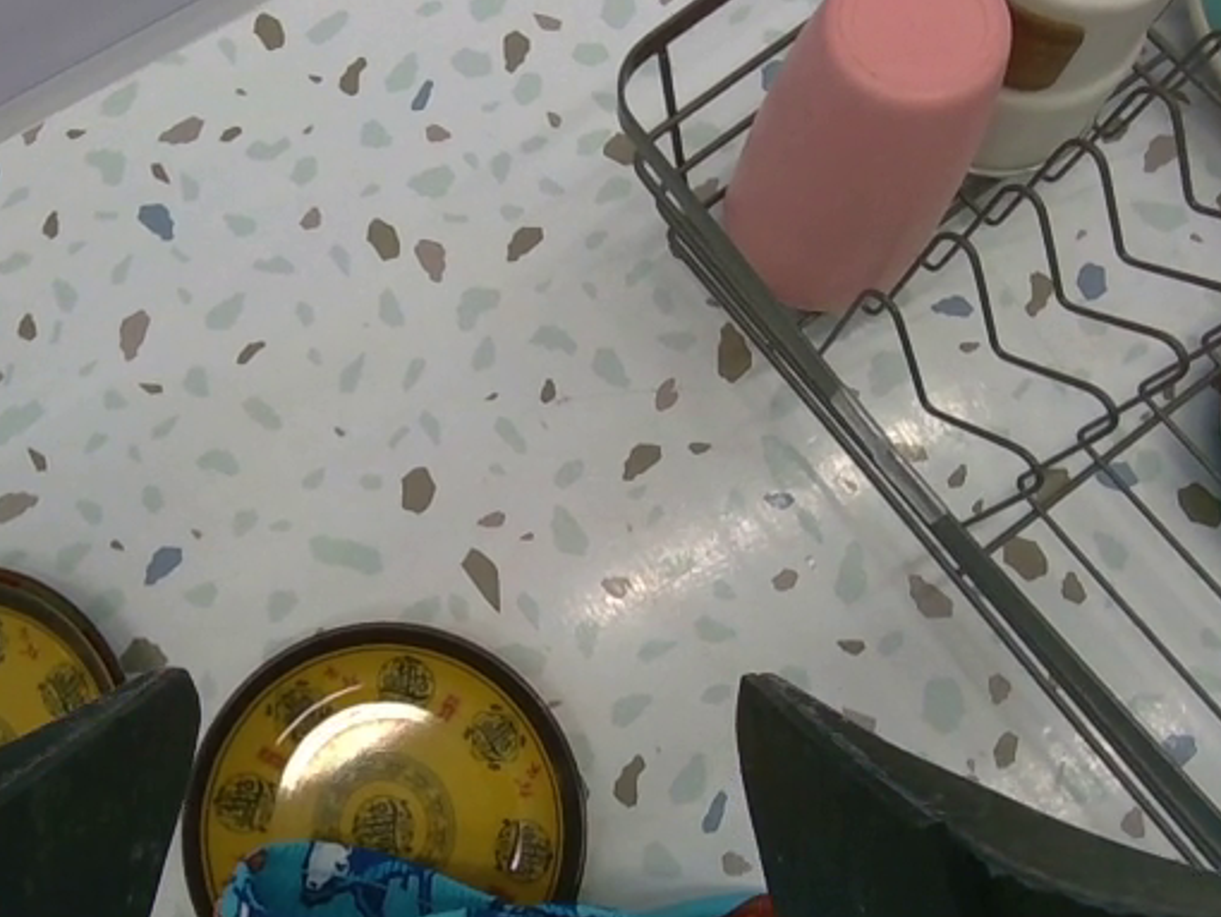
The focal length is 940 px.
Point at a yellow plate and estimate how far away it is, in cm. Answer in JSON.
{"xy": [381, 736], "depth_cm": 36.3}
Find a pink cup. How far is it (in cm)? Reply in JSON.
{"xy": [870, 125], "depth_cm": 26.4}
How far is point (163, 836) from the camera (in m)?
0.134
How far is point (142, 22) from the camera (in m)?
0.433
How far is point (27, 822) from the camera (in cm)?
9.6
